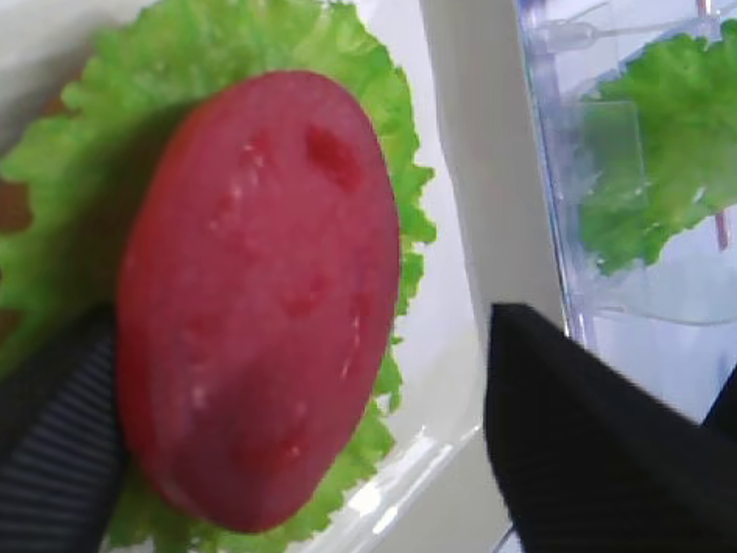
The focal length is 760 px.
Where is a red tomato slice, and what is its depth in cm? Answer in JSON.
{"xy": [259, 279], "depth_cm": 13.1}
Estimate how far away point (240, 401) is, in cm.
12.6
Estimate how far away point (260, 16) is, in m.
0.151
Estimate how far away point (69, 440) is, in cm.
9.0
